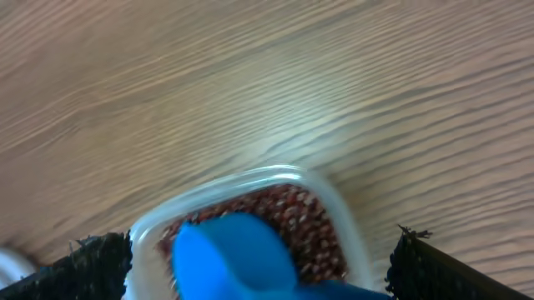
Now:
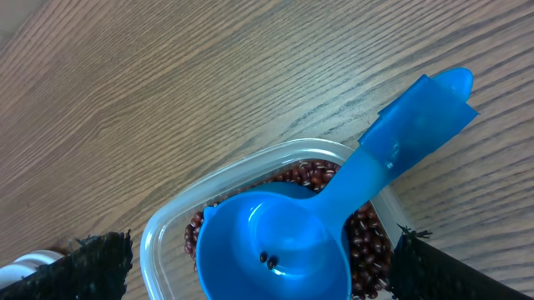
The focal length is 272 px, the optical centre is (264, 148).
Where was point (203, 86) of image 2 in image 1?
[191, 102]
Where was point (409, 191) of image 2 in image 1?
[363, 216]
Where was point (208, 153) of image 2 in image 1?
[188, 165]
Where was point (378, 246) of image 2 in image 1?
[335, 261]
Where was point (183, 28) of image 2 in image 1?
[178, 47]
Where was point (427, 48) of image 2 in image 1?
[387, 100]
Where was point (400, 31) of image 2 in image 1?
[368, 83]
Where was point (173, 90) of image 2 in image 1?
[161, 102]
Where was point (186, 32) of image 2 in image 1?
[181, 51]
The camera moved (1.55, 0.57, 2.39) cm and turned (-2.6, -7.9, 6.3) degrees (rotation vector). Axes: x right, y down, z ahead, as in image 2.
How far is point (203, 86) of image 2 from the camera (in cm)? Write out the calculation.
Same point in image 1: (191, 102)
Lens distortion: small
Without the rotation = (191, 102) rotated by (2.6, 7.9, -6.3) degrees = (224, 97)
Shift in x = 224 − 203 = 21 px
Pixels from centre = 224 − 264 = -40 px
Depth = (focal length × move right − pixels from centre × move ahead) ÷ shift = (272 × 1.55 − (-40) × 2.39) ÷ 21 = (421.6 − (-95.6)) ÷ 21 = 517.2 ÷ 21 = 24.6 cm
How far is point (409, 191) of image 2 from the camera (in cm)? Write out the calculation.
Same point in image 1: (363, 216)
Lens distortion: small
Without the rotation = (363, 216) rotated by (2.6, 7.9, -6.3) degrees = (413, 193)
Shift in x = 413 − 409 = 4 px, too small to triangulate
Depth ≈ 18.6 cm
